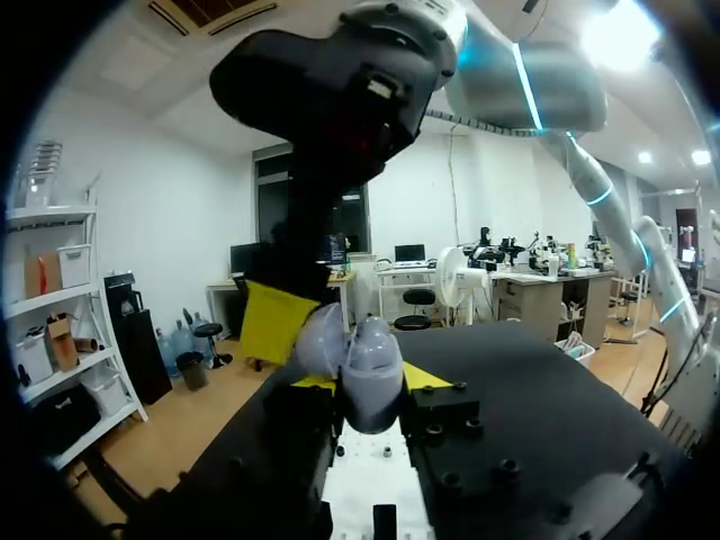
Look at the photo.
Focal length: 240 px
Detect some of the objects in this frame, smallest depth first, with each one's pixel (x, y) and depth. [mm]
white electric fan: [456, 282], 1202 mm
black trash bin: [190, 366], 1366 mm
black stool: [209, 330], 1770 mm
black stool: [415, 297], 2032 mm
computer monitor: [240, 255], 2561 mm
computer monitor: [413, 252], 2626 mm

